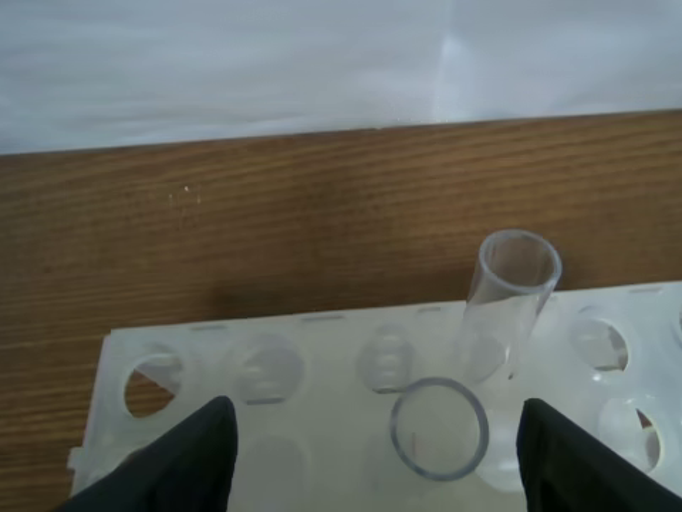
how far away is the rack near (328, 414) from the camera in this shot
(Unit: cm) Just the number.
11.4
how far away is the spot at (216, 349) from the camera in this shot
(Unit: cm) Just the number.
12.6
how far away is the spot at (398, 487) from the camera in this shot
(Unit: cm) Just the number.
10.5
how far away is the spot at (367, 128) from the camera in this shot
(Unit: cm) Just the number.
28.7
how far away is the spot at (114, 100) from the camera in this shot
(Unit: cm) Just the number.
26.8
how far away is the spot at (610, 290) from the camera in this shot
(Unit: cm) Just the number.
12.7
